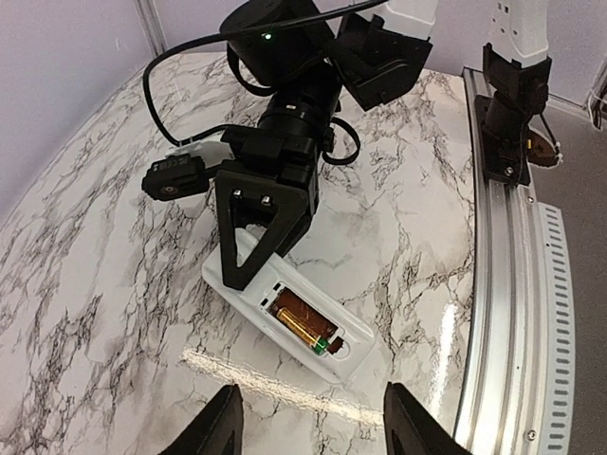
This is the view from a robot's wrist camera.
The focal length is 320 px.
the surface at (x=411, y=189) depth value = 361 millimeters
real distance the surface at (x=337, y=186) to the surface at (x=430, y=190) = 111 millimeters
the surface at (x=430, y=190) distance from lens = 359 millimeters
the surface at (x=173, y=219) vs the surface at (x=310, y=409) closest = the surface at (x=310, y=409)
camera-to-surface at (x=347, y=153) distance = 400 millimeters
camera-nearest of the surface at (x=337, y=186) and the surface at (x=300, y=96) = the surface at (x=300, y=96)
